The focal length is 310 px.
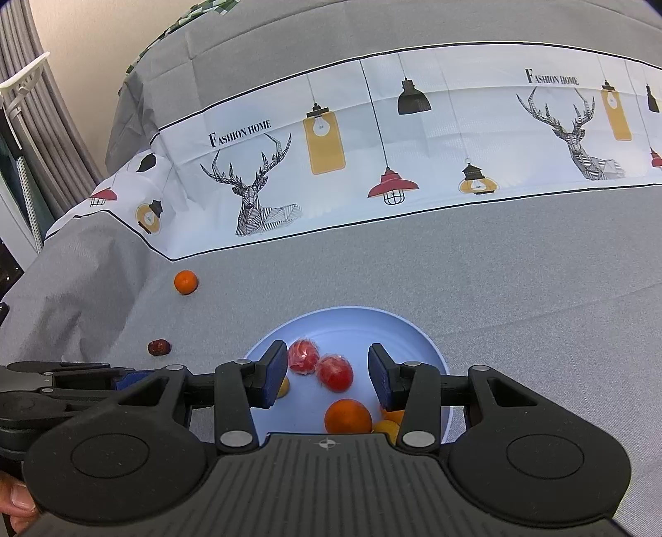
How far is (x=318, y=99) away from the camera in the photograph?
1.576ft

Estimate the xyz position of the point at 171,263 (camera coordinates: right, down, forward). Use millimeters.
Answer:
(-287, -26, 515)

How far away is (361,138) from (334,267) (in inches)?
9.75

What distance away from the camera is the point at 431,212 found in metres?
0.415

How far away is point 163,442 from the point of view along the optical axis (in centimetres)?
5.1

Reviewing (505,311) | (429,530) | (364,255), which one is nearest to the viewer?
(429,530)

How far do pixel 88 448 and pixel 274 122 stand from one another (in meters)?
0.570

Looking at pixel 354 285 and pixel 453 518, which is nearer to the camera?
pixel 453 518

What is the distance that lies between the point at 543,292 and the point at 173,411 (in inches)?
13.11

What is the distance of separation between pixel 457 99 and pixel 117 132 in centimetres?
78.9

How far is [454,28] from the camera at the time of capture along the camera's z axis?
37.6 centimetres

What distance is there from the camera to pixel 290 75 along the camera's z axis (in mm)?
467

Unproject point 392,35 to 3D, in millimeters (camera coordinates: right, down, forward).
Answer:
(111, -419, 406)

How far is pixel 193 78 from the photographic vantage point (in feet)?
1.577

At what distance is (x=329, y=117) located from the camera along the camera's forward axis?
488 millimetres

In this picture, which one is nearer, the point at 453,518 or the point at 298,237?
the point at 453,518

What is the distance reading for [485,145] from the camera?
0.435m

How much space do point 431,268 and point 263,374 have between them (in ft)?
0.917

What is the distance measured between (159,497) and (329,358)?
228 mm

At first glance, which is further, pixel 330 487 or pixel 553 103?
pixel 553 103

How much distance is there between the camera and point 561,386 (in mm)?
195

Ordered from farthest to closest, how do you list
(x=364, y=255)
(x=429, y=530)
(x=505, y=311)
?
(x=364, y=255) → (x=505, y=311) → (x=429, y=530)

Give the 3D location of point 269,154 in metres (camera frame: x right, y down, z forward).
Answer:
(-0.108, -0.226, 0.530)
